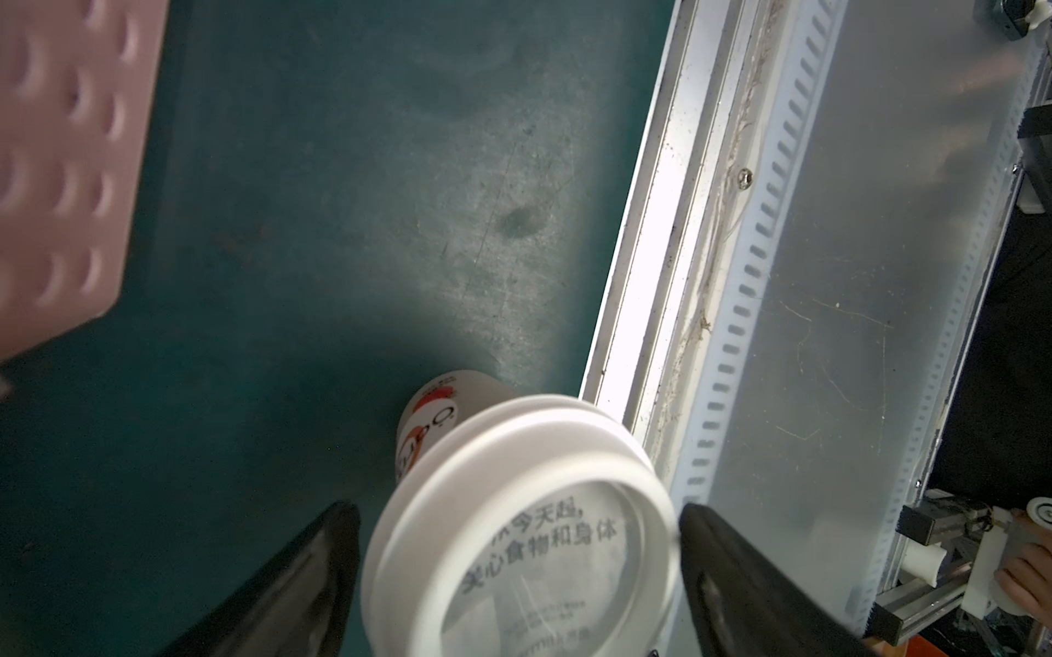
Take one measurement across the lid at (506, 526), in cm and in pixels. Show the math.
True size ≈ 6.1 cm
Edges: (377, 526), (675, 526)
Size in the image = 675 - 377 = 298 px
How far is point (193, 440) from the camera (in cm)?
10.5
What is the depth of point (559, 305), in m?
0.155
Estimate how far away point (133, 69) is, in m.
0.082
